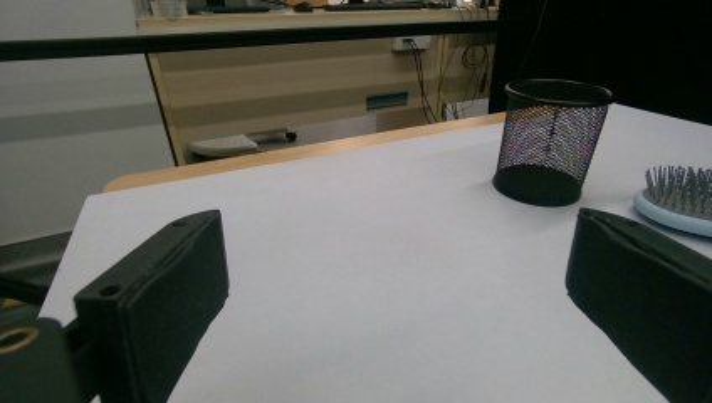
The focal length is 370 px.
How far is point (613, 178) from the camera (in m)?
0.39
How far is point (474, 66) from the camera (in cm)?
173.3
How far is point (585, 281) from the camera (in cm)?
8.6
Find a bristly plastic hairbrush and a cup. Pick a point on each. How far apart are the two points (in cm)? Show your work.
Bristly plastic hairbrush: pixel (674, 202), depth ~ 30.6 cm
Cup: pixel (556, 108), depth ~ 29.3 cm
Offset in the image plane ~ 13.1 cm
Depth offset = 30.6 - 29.3 = 1.3 cm
Total distance = sqrt(offset in the image plane**2 + depth offset**2) = sqrt(13.1**2 + 1.3**2) = 13.2 cm
